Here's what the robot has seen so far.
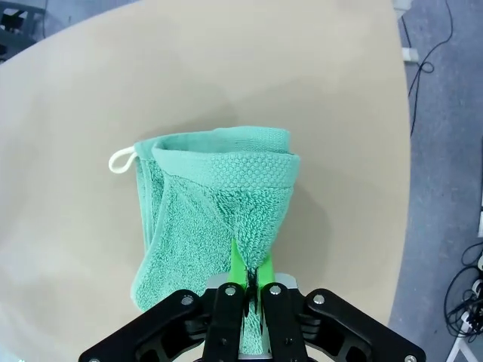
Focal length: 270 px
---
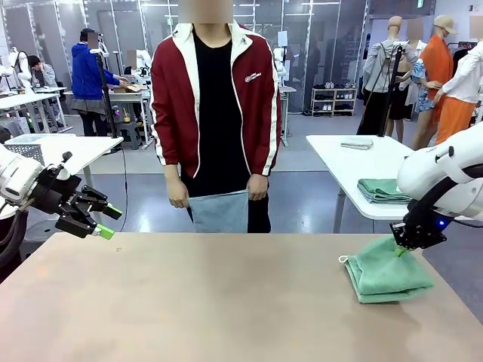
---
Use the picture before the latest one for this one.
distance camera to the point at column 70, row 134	265 millimeters
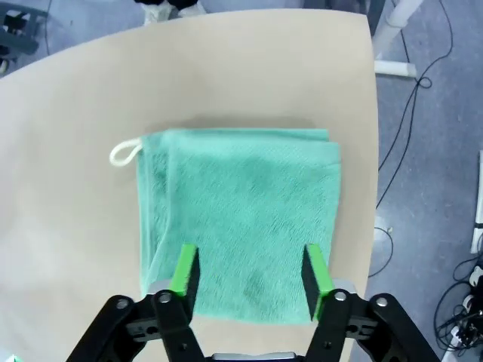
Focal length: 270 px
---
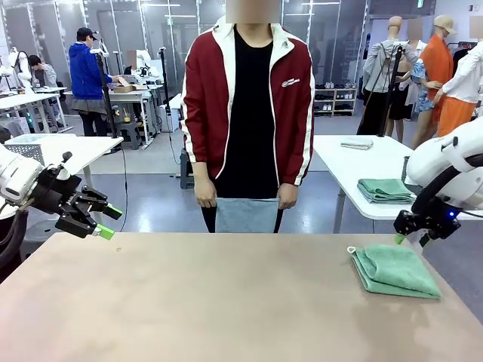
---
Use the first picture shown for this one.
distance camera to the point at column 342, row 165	225 millimeters
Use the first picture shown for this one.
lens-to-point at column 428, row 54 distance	936 millimeters
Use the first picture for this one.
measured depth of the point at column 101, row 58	248 millimeters
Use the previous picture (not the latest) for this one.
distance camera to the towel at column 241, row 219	223 millimeters
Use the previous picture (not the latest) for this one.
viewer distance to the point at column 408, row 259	1086 millimeters
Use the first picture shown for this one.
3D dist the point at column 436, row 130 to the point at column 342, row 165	1114 millimeters
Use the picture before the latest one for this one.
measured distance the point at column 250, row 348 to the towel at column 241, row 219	162 millimeters
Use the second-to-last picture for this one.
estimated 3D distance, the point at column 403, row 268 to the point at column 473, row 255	439 millimeters
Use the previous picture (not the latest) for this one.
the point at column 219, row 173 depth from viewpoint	219 millimeters
